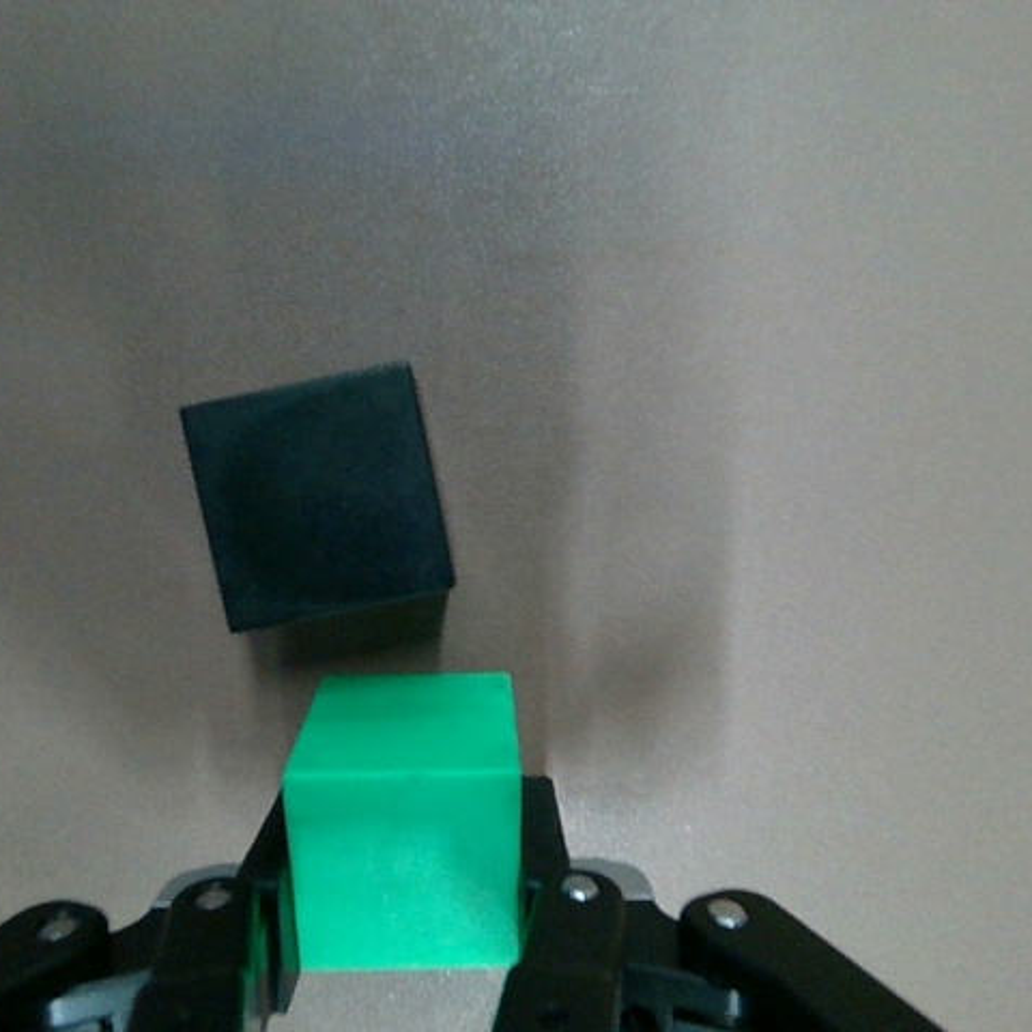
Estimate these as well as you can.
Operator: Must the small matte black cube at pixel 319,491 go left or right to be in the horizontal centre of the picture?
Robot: right
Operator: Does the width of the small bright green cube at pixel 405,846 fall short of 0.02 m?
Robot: no
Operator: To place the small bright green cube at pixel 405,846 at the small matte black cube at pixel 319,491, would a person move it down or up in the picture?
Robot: up
